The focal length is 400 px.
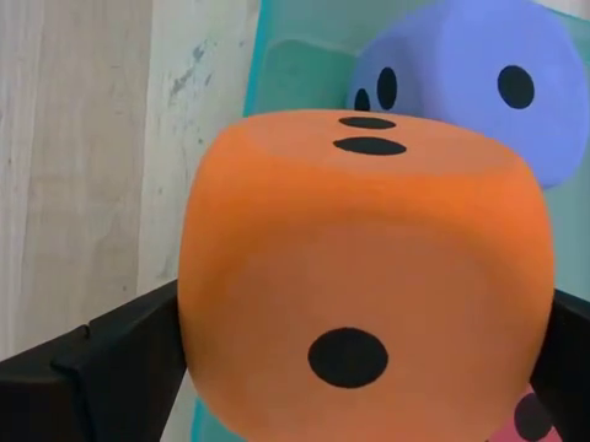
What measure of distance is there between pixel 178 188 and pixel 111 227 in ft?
0.117

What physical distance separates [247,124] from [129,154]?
0.398ft

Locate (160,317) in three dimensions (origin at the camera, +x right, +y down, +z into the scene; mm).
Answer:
(-28, 20, 84)

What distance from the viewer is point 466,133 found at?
96mm

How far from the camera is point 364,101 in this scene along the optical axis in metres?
0.178

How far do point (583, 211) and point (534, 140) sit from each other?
145mm

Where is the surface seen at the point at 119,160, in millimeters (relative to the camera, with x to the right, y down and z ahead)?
(-83, -29, 191)

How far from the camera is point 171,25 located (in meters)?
0.202

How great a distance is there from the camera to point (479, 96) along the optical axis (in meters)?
0.136

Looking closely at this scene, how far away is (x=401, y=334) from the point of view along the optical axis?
7.4 cm

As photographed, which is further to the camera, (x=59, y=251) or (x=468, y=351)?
(x=59, y=251)

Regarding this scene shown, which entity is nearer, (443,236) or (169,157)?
(443,236)

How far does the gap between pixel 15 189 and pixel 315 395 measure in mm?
171

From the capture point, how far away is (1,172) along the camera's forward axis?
0.590 ft

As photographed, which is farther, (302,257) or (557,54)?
(557,54)

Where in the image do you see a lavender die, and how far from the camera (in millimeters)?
(479,91), 137 millimeters

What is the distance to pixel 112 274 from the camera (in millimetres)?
185

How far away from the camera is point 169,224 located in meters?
0.193
